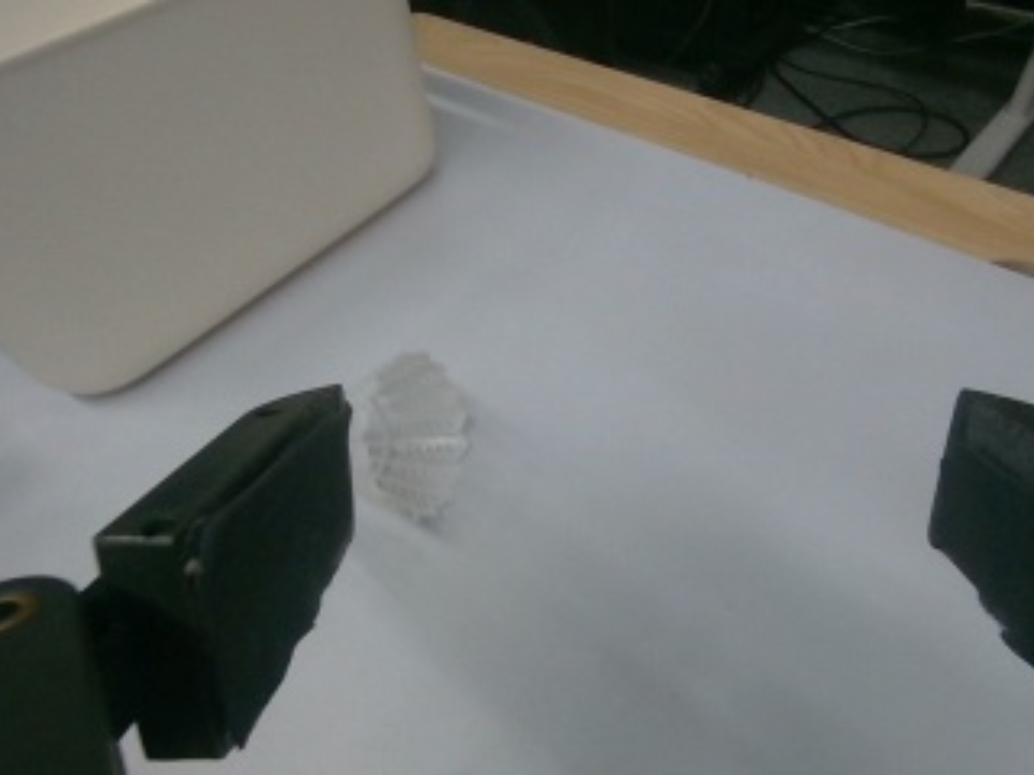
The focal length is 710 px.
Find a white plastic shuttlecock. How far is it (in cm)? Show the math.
Position in the image: (408, 437)
Edge pixels: (408, 356), (408, 515)
Size in the image = 515 - 356 = 159 px
True size ≈ 6.4 cm
Distance = focal length * true size / size in the image = 710 * 6.4 / 159 = 28.6 cm
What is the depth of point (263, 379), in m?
0.332
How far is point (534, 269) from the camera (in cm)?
36.7
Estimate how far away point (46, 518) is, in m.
0.291
